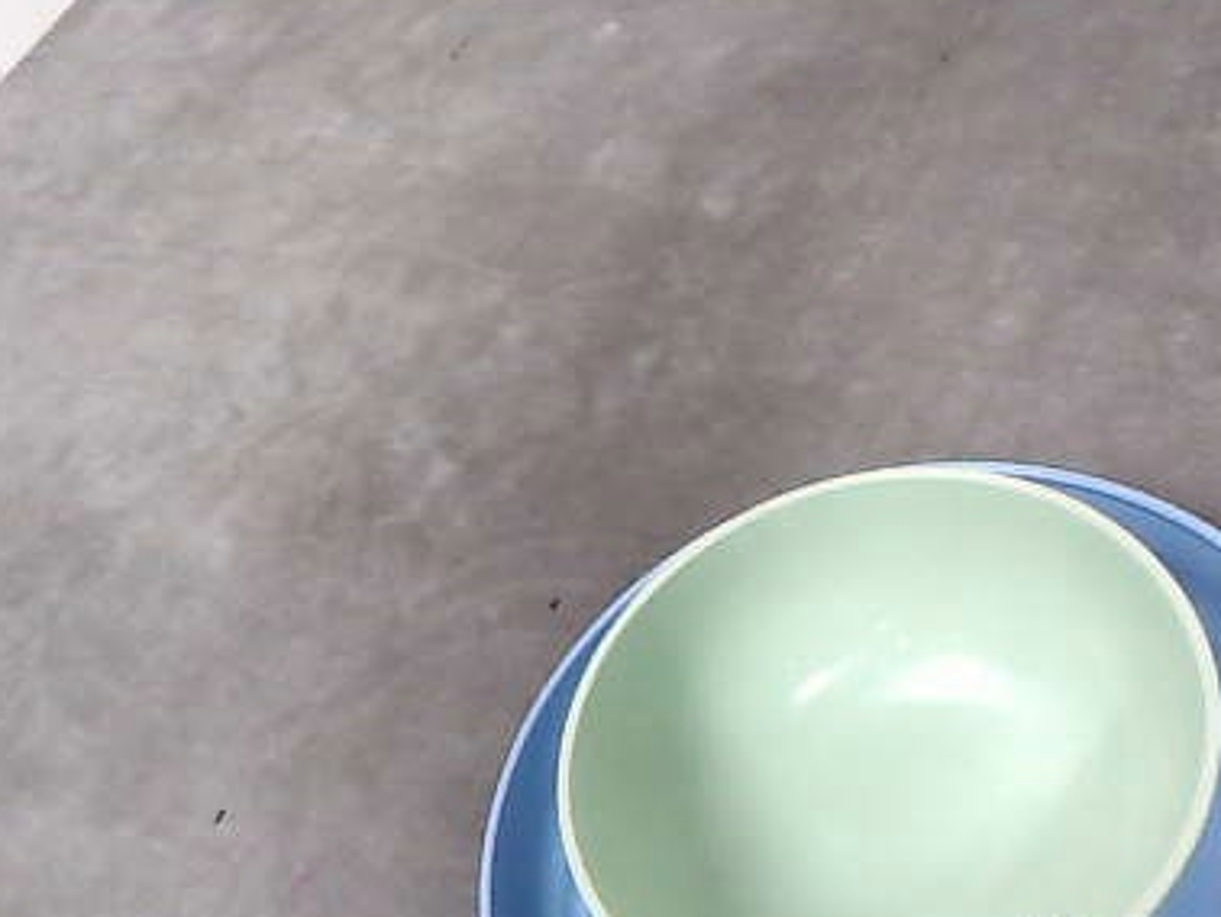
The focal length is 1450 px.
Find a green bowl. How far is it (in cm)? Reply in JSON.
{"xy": [896, 728], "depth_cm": 36.7}
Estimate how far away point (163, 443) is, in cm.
57.4
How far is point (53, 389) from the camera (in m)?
0.631
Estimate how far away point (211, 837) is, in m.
0.445
